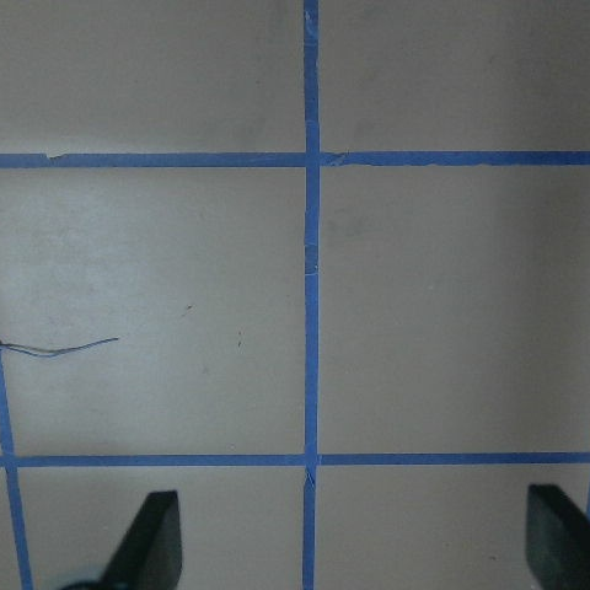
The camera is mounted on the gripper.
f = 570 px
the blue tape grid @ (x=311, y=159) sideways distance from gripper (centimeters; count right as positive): -1.0
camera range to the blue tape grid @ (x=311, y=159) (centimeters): 41.3
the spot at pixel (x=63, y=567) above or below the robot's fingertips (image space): below
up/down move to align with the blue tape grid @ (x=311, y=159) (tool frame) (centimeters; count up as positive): 12.7
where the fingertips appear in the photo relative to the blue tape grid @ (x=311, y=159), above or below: below
